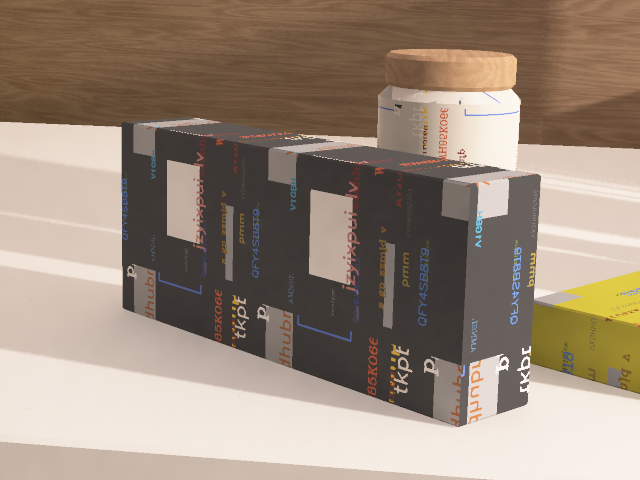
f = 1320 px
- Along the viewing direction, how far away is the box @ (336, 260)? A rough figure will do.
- approximately 19 inches
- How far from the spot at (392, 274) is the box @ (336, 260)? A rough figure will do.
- approximately 1 inch
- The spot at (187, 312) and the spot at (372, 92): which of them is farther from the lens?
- the spot at (372, 92)
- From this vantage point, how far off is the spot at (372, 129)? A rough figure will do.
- approximately 137 inches
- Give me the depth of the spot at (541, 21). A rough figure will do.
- approximately 127 inches
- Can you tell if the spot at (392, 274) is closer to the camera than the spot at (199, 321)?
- yes
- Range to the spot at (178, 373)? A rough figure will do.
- approximately 20 inches
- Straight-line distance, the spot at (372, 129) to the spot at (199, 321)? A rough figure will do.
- approximately 116 inches
